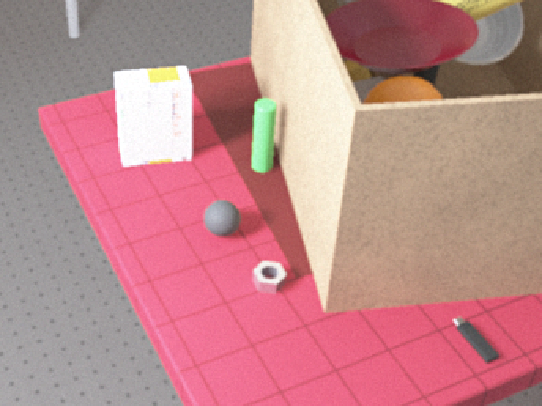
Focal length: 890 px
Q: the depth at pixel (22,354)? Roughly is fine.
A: Estimated at 155cm.
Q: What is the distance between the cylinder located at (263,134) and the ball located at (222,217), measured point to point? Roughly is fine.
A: Looks like 11cm.
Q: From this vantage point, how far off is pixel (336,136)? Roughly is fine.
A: Looks like 69cm.
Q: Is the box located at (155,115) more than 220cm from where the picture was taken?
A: no
